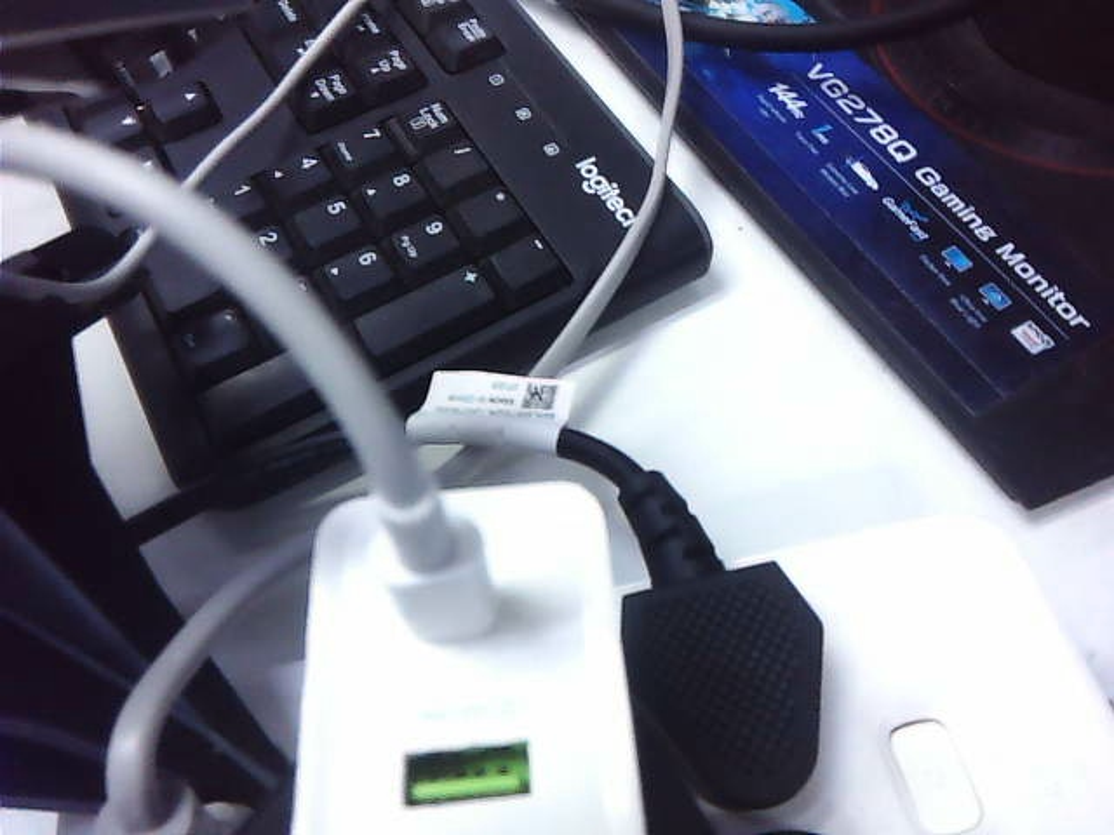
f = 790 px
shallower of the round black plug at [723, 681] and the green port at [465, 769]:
green port
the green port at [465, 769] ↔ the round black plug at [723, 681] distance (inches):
2.3
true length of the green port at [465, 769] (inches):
0.5
